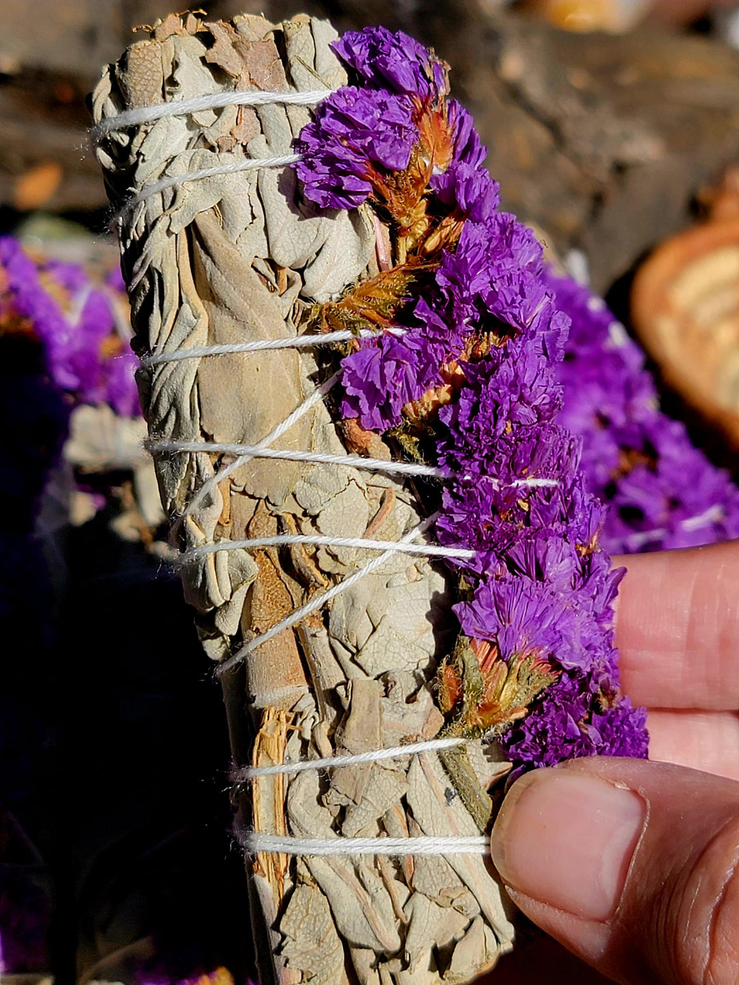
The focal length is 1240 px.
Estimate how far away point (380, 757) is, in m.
0.13
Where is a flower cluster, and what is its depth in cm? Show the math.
Pixel: (475, 407)
Edges: (369, 29), (570, 756)
Span in pixels = sqrt((570 - 369)^2 + (756 - 29)^2) = 754 px
True span: about 8.0 cm
Distance from the camera = focal length * true span / span in pixels = 1240 * 8.0 / 754 = 13.2 cm
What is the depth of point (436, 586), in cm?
13.6
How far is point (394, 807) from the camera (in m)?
0.13
